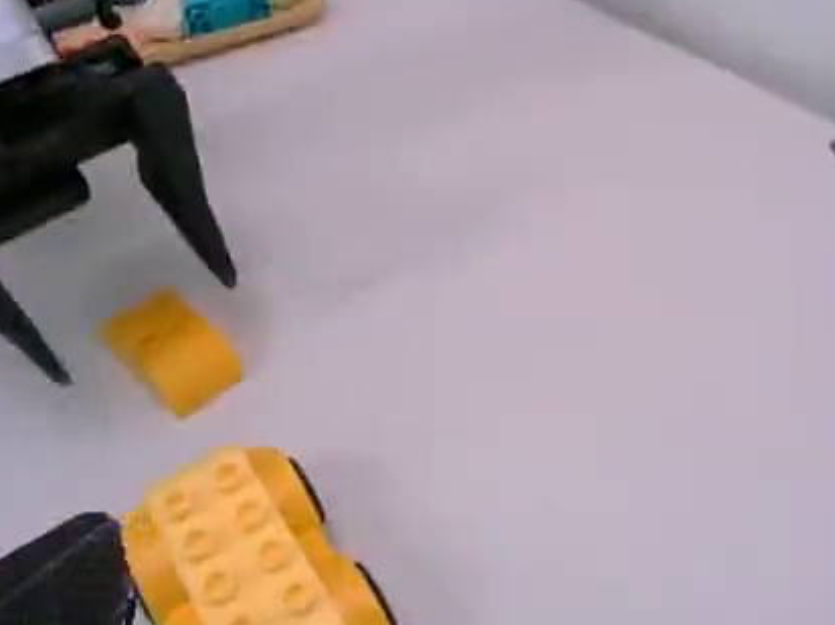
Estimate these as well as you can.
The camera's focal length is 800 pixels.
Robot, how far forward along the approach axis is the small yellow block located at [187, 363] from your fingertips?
Approx. 7.7 in
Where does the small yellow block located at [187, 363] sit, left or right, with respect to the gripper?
Left
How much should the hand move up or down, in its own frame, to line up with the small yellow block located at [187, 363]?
4.0 in down
